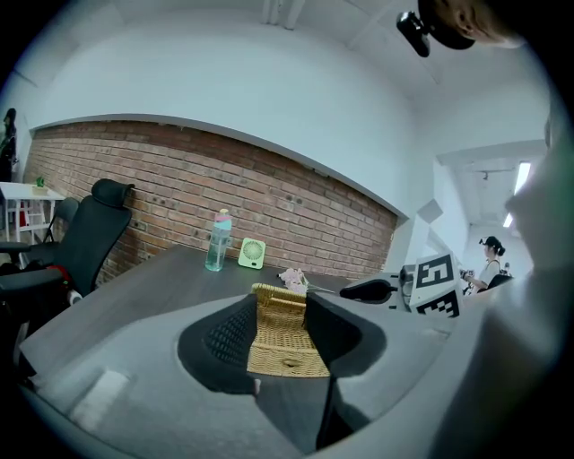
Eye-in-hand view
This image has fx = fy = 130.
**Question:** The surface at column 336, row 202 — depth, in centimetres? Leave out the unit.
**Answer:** 93.9

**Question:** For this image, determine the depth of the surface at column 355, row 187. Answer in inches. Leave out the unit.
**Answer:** 34.9

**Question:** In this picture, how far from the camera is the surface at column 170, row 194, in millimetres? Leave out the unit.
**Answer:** 644

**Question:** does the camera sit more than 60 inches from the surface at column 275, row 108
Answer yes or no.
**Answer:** no

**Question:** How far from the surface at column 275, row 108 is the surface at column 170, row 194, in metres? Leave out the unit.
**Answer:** 0.789

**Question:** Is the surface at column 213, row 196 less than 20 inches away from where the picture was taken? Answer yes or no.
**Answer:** no

